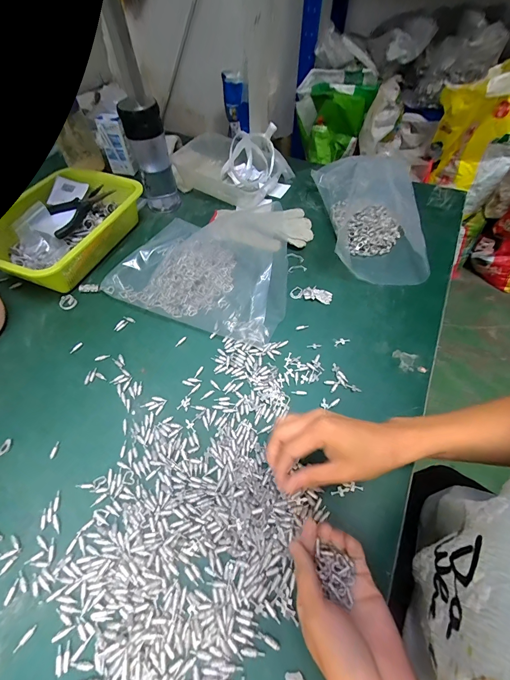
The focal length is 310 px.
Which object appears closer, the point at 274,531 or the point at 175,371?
the point at 274,531

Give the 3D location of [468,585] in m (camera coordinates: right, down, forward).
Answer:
(0.130, 0.149, 0.188)

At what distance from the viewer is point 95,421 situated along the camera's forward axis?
1.278 feet

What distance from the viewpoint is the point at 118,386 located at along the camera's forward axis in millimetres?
415

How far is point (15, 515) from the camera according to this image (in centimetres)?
33.2

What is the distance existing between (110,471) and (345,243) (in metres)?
0.509

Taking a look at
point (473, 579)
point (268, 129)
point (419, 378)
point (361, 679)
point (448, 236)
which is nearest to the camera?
point (473, 579)

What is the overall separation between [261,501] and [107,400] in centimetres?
23.4

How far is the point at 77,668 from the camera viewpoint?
263 mm

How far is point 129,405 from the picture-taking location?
39.9 centimetres

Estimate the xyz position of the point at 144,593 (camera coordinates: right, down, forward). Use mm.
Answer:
(-103, 236, 287)

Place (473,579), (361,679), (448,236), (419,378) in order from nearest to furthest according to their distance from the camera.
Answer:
(473,579), (361,679), (419,378), (448,236)

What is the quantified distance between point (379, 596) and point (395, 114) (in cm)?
177.7

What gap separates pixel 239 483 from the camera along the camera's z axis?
1.104 ft

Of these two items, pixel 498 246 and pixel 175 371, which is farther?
pixel 498 246

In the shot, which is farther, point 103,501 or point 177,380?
point 177,380

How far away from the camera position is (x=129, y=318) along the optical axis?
0.483m

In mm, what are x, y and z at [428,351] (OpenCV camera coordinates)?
(244, 17, 434)

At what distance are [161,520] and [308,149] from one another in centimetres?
187.3

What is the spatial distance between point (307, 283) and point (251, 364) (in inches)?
7.09

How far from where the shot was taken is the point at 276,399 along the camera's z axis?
0.395m

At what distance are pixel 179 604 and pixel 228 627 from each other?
49 mm

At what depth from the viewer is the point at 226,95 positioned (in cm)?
204.6
